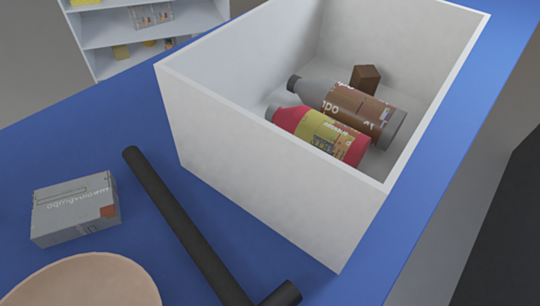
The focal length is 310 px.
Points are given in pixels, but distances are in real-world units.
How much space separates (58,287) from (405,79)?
23.26 inches

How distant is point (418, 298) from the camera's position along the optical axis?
1.079 meters

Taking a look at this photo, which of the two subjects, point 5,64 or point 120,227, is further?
point 5,64

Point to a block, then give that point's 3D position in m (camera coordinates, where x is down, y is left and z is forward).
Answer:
(365,78), at (-0.127, -0.163, 0.531)

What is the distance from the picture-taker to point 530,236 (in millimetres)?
825

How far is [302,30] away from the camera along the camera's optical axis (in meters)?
0.544

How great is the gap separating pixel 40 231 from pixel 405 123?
53.9 centimetres

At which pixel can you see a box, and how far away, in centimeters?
(74, 209), 36.8 centimeters

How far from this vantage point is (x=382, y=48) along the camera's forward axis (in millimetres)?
555

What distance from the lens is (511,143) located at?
159.9cm

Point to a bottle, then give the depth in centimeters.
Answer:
(350,108), 46.1 centimeters

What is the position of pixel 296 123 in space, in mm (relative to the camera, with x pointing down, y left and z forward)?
(-40, -37, 433)

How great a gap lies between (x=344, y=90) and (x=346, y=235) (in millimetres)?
250

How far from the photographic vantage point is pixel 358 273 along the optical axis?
36.2cm

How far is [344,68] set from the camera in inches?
24.70

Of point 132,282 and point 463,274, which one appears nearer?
point 132,282

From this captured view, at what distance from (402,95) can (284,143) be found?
0.400 metres

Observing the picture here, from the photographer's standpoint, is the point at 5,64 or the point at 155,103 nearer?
the point at 155,103

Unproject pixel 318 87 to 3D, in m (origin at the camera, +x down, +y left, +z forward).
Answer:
(-0.102, -0.076, 0.482)

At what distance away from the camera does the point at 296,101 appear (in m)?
0.553
